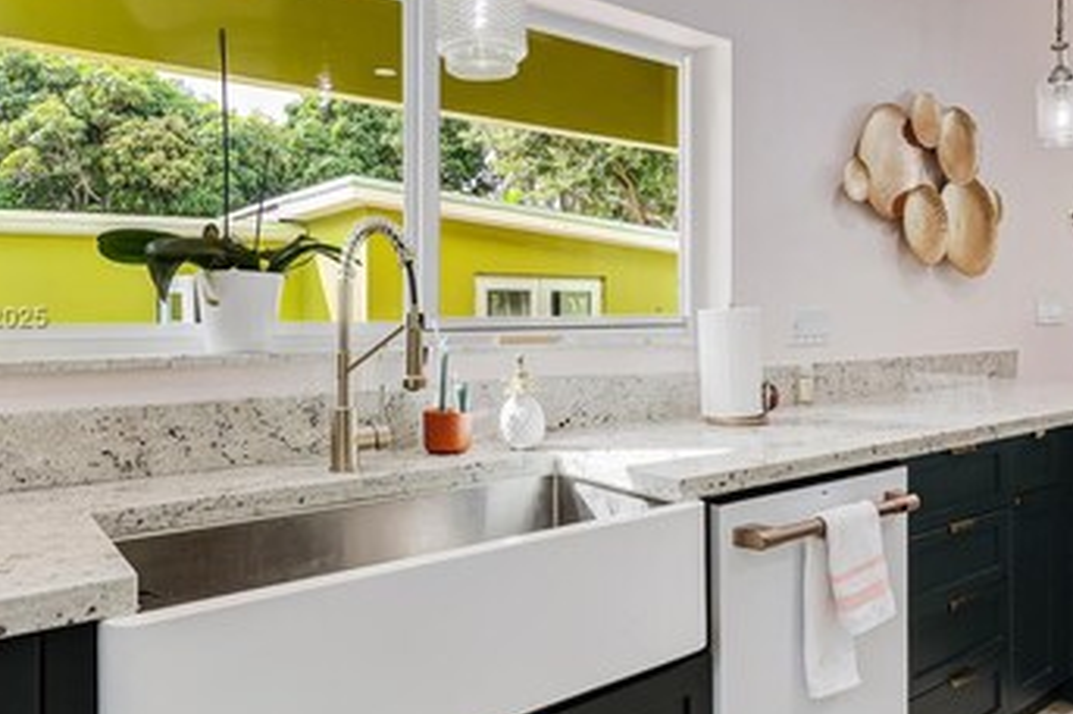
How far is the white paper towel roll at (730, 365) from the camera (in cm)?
221.5
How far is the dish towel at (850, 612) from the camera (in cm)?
171.6
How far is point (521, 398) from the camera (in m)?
1.826
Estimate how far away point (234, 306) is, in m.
1.671
